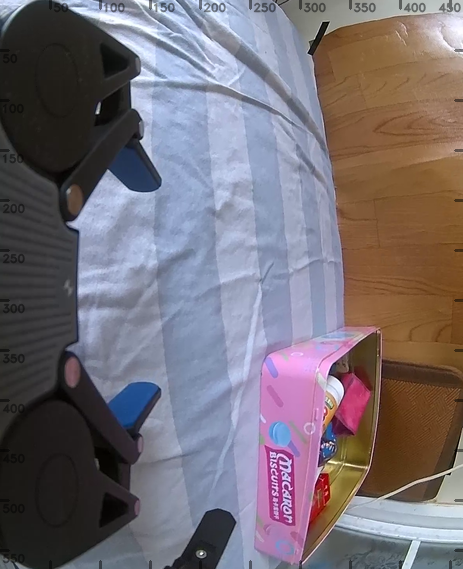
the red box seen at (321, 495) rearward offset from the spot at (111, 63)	299 millimeters
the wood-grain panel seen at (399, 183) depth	429 millimeters
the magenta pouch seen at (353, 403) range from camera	435 millimeters
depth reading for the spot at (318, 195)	433 millimeters
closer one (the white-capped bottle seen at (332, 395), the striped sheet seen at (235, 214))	the striped sheet
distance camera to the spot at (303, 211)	377 millimeters
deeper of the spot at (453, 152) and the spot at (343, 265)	the spot at (343, 265)
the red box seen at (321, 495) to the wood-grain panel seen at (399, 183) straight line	544 millimeters
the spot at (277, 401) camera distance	272 millimeters
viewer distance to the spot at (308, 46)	482 millimeters
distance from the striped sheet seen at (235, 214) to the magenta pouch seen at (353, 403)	375 millimeters
